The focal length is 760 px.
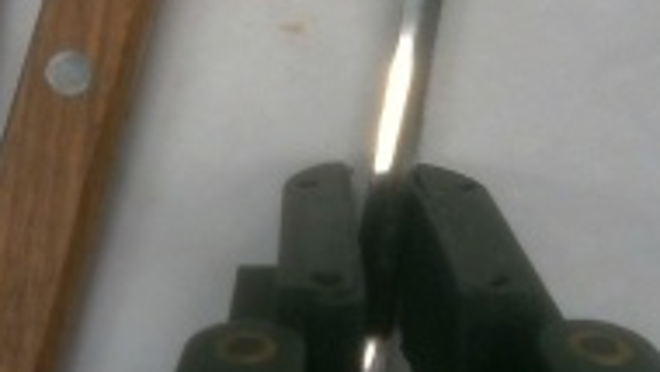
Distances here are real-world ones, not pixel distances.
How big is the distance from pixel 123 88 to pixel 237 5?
0.021 meters

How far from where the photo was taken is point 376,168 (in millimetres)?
99

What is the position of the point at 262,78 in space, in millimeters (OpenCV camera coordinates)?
(-10, -16, 108)

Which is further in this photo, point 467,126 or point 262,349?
point 467,126

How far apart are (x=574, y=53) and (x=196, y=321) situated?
67 mm

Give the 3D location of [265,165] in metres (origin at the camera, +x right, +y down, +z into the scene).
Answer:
(-0.009, -0.003, 0.110)

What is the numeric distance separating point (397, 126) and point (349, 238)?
2.8 cm

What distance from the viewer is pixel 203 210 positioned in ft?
0.363

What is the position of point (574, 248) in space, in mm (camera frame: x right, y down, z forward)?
(36, 9, 112)

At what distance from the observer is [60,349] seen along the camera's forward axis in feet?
0.342

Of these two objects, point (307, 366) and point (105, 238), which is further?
point (105, 238)

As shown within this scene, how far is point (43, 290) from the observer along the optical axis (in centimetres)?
9.9

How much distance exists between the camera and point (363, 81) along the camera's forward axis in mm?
108

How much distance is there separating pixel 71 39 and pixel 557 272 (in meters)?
0.075

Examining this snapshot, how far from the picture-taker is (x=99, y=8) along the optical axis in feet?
0.312

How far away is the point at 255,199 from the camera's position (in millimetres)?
110

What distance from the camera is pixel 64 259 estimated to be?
9.9cm

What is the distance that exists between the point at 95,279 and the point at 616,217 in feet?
0.253

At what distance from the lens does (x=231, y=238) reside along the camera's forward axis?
11.1 cm

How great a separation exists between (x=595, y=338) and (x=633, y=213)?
0.155ft

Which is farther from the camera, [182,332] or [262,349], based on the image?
[182,332]
